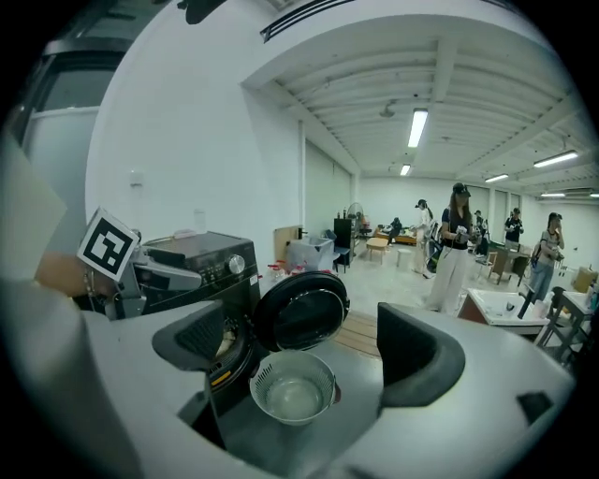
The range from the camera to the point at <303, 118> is 1.92 m.
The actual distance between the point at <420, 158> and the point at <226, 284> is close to 4.90 m.
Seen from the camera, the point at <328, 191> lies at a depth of 3.46 m.
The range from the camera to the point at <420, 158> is 2.86 m.
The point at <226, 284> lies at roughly 0.43 m from the camera.
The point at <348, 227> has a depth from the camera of 2.94 m.
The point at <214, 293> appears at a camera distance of 0.40 m.
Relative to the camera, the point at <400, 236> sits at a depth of 4.61 m.
